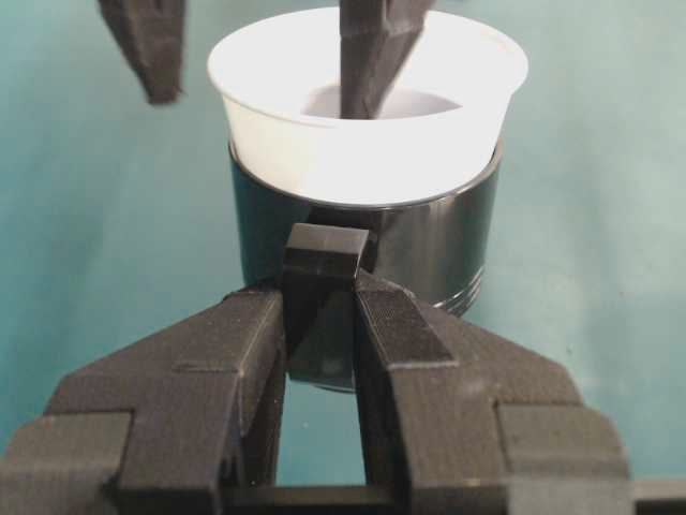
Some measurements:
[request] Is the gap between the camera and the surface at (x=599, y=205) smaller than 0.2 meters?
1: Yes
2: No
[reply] 2
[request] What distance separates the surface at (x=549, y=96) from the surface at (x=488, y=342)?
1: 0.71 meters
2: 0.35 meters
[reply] 2
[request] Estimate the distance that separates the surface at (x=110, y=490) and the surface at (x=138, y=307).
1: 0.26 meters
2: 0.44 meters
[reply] 1
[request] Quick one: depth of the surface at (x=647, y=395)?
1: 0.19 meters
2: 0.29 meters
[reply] 2
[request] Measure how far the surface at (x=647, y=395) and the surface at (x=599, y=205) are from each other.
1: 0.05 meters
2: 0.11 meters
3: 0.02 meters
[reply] 2
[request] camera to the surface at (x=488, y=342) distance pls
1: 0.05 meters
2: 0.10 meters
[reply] 2
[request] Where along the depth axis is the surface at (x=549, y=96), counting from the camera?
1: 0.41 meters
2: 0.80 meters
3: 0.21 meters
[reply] 1
